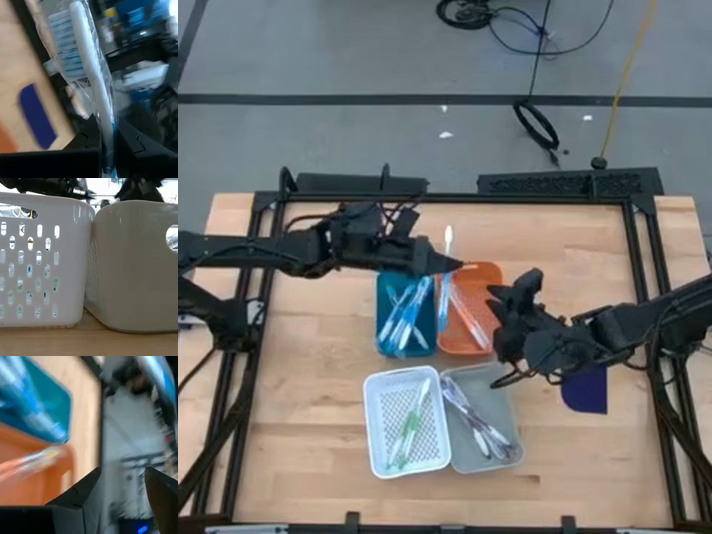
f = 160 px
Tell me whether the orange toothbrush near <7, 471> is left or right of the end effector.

Left

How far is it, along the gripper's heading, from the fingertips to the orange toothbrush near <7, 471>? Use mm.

~113 mm

